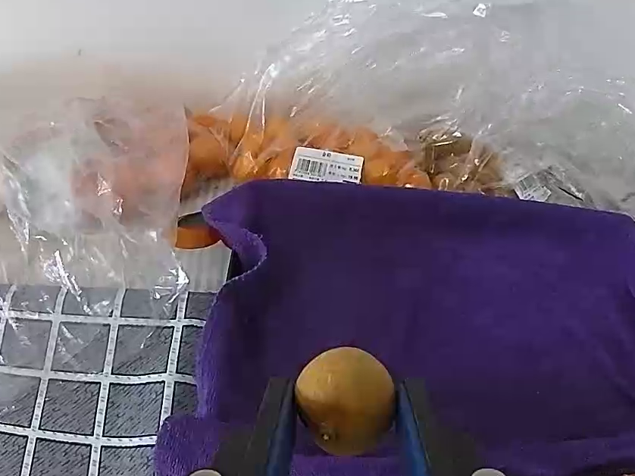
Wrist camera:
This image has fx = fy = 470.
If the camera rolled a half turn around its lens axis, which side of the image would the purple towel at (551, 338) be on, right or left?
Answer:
Left
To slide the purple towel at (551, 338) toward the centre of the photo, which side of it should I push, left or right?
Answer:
Right
